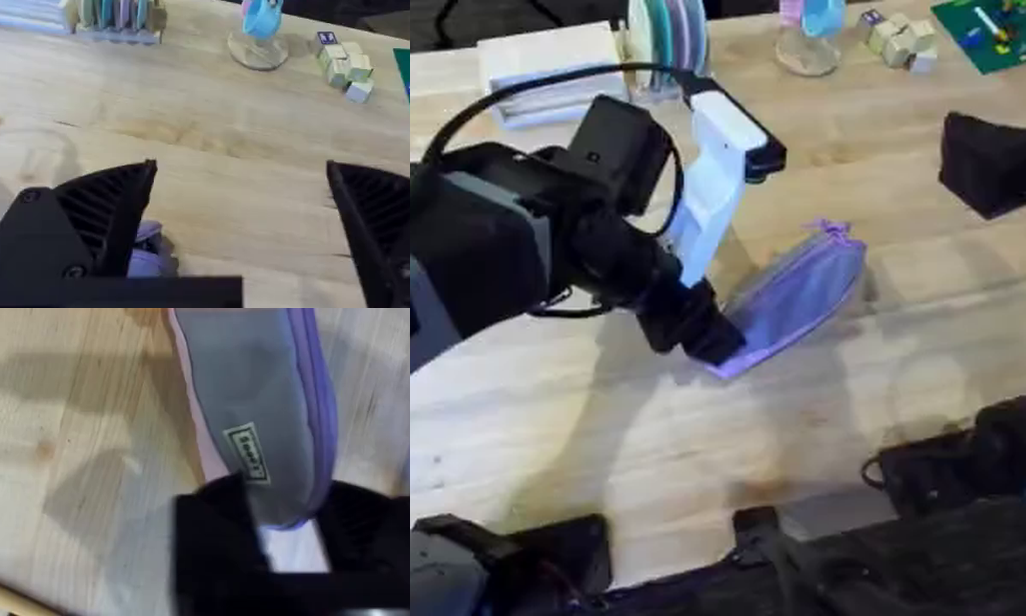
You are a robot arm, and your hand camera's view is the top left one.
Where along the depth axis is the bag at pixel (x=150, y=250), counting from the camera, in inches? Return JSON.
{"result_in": 15.8}
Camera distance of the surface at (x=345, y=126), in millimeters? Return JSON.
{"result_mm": 554}
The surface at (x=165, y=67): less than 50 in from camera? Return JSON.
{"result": true}
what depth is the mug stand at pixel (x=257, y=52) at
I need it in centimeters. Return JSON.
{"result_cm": 60.4}
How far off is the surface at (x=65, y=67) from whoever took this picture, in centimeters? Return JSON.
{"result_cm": 57.0}
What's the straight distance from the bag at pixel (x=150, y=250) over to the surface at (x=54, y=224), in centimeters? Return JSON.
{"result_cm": 28.1}
